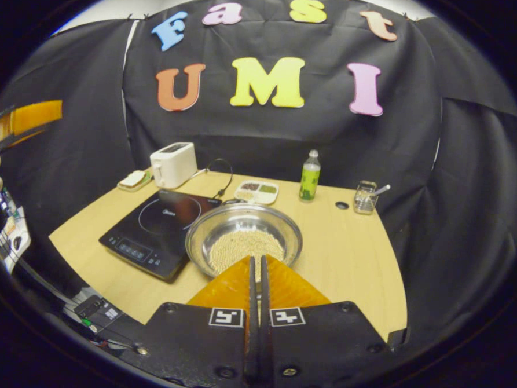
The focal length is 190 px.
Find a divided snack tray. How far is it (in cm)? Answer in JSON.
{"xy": [257, 192], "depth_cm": 72.2}
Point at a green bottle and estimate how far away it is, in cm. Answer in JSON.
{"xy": [310, 175], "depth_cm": 63.0}
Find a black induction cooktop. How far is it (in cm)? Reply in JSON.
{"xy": [155, 227], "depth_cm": 45.0}
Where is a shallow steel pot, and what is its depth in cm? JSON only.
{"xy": [245, 237], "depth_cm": 49.2}
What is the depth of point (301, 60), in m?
0.679
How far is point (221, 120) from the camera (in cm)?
89.0
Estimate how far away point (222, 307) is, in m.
0.075
